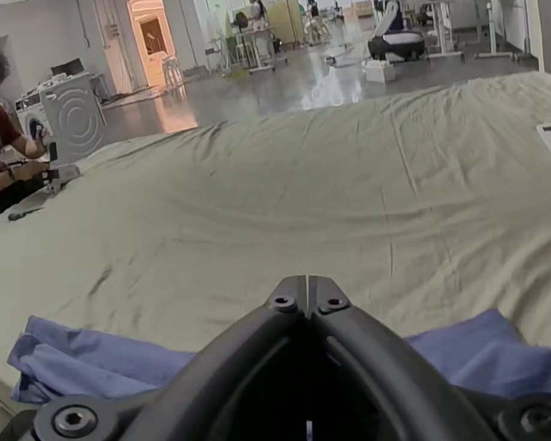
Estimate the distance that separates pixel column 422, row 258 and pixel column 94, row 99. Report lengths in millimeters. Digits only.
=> 3150
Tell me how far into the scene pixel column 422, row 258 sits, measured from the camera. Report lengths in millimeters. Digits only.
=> 443
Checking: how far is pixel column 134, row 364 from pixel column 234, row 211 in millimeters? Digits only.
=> 368
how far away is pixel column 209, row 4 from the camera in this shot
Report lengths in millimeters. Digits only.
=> 6448
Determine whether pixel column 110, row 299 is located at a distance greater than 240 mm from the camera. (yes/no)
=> Yes
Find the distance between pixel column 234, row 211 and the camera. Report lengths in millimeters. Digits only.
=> 685
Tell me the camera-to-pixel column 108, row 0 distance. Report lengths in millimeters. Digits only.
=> 6267
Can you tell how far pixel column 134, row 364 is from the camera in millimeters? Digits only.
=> 398
